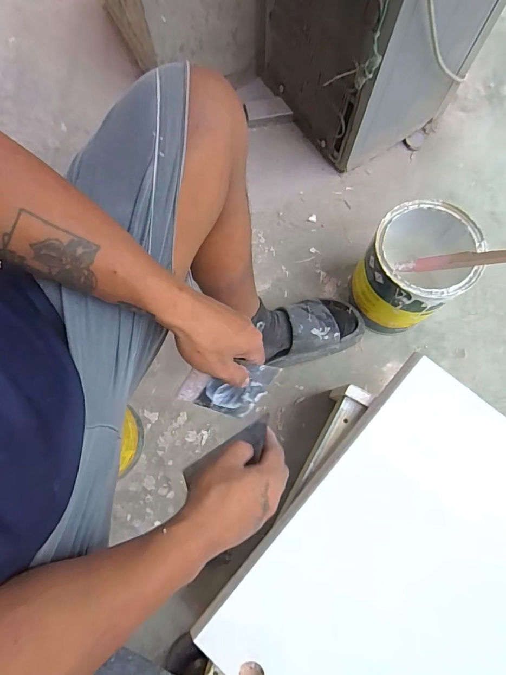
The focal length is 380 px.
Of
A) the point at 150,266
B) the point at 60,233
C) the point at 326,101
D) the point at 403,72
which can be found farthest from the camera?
the point at 326,101

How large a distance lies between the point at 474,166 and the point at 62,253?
0.91 metres

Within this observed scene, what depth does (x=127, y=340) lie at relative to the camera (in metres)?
0.38

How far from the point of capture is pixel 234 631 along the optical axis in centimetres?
52.3

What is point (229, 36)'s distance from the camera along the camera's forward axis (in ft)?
2.65

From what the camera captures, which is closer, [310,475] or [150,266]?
[150,266]

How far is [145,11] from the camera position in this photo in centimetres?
67.4

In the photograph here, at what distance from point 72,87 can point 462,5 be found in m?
0.84

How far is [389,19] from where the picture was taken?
0.53 meters

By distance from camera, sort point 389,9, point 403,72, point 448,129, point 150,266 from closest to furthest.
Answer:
point 150,266, point 389,9, point 403,72, point 448,129

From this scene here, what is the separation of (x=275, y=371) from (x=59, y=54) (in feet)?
3.41

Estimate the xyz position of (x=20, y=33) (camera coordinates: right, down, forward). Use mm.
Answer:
(-587, -769, 949)

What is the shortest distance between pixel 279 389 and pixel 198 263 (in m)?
0.34

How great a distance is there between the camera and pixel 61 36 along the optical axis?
95.9 centimetres

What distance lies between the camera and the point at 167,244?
0.37 meters

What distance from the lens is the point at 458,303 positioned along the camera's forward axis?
743 millimetres

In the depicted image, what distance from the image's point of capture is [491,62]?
0.92 m

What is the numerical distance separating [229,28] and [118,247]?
2.452 feet

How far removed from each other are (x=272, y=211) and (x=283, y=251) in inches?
3.74

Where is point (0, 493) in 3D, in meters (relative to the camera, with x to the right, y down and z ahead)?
(-0.156, 0.097, 0.232)

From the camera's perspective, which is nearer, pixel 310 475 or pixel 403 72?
pixel 310 475

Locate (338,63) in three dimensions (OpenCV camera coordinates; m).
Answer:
(0.158, -0.507, 0.695)

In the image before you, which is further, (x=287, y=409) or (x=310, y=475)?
(x=287, y=409)
